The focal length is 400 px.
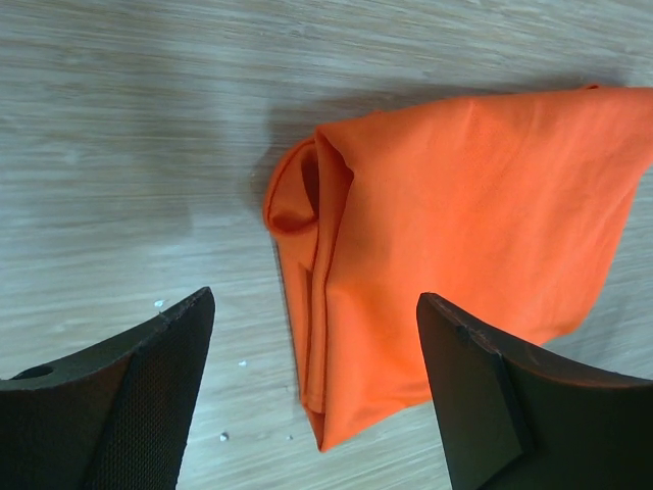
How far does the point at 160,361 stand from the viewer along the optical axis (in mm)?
96

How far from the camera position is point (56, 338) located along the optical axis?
0.552 feet

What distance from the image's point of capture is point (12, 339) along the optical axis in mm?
161

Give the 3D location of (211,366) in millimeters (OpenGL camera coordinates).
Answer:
(-60, -62, -208)

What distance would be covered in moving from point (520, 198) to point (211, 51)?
0.546ft

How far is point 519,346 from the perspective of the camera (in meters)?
0.092

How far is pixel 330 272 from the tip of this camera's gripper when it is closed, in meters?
0.041

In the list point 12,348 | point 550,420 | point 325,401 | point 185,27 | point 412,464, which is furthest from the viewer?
point 412,464

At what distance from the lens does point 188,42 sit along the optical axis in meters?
0.143

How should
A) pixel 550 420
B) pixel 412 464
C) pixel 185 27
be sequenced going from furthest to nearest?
pixel 412 464
pixel 185 27
pixel 550 420

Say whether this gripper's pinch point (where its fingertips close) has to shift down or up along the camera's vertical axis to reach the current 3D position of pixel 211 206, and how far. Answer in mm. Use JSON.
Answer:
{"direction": "up", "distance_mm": 36}

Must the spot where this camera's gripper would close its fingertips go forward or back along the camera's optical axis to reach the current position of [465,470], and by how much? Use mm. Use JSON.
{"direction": "back", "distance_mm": 49}

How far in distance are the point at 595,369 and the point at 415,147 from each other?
11.2 centimetres

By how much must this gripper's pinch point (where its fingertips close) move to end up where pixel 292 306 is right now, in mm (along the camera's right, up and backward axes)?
(-15, -12, -56)

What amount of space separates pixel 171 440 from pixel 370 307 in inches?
4.67

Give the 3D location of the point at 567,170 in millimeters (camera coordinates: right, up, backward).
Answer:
(131, 42, -216)

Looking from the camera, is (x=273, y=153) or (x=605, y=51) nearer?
(x=273, y=153)

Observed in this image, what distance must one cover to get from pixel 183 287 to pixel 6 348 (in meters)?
0.072

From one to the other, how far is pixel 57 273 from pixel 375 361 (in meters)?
0.161

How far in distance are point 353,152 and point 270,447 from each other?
0.198 metres

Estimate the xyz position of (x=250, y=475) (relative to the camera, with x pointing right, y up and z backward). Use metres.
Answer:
(-0.050, -0.148, -0.259)

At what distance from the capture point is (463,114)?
0.174 m

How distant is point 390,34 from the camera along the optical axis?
0.563ft

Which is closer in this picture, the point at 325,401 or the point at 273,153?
the point at 273,153

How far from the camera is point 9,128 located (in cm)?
13.2

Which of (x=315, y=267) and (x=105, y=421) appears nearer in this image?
(x=105, y=421)

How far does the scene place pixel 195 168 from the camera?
0.163 meters
